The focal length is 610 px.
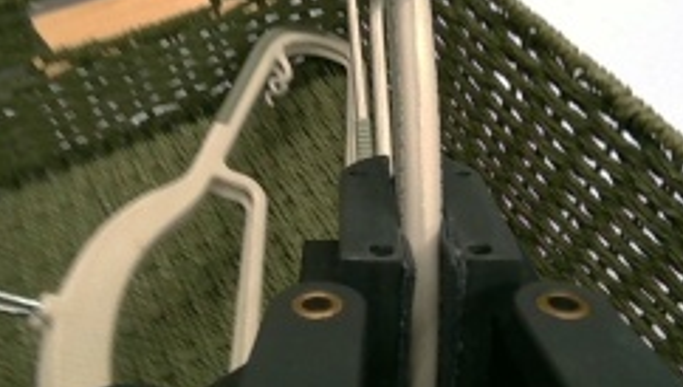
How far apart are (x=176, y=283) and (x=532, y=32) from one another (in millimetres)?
191

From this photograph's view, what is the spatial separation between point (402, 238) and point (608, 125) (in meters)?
0.162

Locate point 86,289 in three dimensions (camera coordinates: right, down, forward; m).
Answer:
(-0.085, 0.032, 0.204)

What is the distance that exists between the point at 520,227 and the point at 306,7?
170mm

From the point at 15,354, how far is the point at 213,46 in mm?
178

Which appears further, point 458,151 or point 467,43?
point 458,151

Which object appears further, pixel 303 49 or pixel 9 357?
pixel 303 49

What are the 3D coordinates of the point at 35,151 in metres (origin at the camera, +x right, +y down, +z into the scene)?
(-0.158, -0.022, 0.314)

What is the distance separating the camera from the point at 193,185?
9.80 inches

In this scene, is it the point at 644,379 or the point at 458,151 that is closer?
the point at 644,379

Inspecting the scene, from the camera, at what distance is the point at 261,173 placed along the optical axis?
327 mm

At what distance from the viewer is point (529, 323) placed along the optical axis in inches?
2.77

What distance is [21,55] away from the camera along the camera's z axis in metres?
0.273

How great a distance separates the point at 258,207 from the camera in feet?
0.868

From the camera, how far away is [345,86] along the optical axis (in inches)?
14.40

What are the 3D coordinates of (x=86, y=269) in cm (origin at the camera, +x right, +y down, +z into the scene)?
(-8.6, 2.6, 20.8)

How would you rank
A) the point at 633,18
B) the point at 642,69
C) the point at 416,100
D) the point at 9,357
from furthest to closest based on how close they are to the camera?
the point at 633,18 > the point at 642,69 > the point at 9,357 > the point at 416,100

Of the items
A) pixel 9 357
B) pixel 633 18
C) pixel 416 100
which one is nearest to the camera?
pixel 416 100

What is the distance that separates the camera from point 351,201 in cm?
9.5

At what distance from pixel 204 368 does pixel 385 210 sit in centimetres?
19.8

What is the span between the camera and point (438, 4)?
0.283 meters

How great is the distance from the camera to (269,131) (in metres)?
0.345

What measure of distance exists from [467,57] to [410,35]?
0.201 metres
